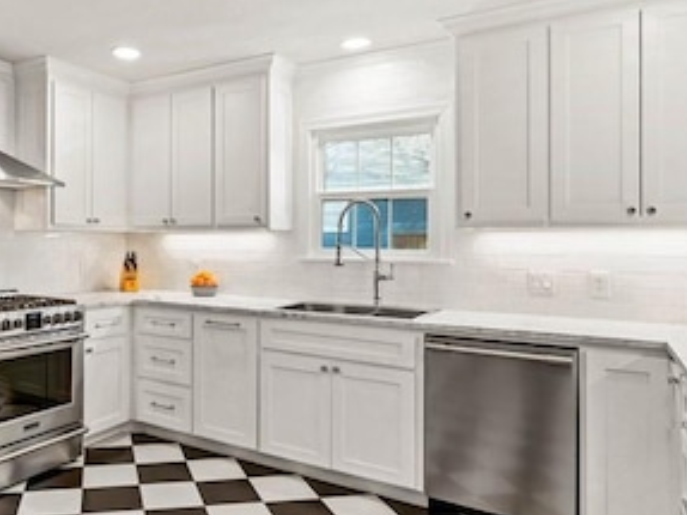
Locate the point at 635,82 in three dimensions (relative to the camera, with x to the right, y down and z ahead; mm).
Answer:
(1200, -774, 3067)

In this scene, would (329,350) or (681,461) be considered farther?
(329,350)

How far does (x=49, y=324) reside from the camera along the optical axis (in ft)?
10.0

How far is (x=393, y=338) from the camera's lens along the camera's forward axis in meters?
3.16

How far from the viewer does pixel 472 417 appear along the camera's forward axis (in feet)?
9.97

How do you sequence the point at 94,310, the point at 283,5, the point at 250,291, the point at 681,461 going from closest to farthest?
the point at 681,461, the point at 283,5, the point at 94,310, the point at 250,291

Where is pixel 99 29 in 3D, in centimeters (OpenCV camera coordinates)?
(-134, -125, 306)

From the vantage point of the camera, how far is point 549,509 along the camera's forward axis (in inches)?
115

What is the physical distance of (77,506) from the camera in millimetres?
2715

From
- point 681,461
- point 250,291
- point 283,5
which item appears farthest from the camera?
point 250,291

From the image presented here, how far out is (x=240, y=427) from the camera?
3.50 metres

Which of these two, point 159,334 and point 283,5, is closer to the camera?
point 283,5

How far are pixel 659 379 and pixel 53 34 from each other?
327 centimetres

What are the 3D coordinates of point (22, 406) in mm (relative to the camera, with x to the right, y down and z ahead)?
(-1709, 799, 2934)

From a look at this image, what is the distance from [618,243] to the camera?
3420 millimetres

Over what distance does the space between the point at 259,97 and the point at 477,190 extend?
1437 mm

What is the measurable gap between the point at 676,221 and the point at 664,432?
89cm

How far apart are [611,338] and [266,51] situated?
92.8 inches

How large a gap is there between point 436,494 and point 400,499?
0.20 m

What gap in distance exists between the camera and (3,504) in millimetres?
2665

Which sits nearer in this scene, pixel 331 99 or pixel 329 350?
pixel 329 350

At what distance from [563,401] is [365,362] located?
0.86 metres

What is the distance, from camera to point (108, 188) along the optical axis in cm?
398
